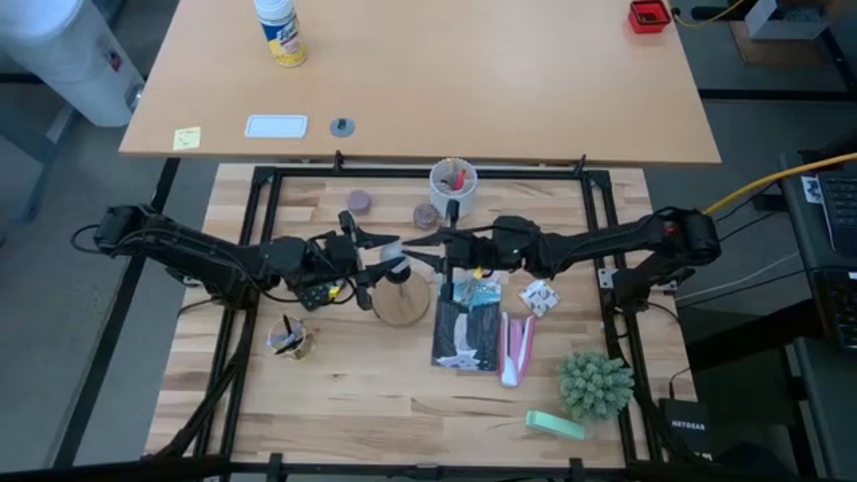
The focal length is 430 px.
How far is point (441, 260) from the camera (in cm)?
75.4
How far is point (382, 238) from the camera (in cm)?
77.9
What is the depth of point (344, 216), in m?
0.772
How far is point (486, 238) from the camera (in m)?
0.759
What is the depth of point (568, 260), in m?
0.742
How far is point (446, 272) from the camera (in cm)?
76.2
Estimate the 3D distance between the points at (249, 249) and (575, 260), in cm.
57.4
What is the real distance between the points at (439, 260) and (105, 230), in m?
0.557
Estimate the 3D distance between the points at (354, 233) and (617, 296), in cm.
58.2
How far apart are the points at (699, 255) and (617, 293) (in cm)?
27.6
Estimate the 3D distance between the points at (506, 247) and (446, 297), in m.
0.137
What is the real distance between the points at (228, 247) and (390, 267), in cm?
28.3
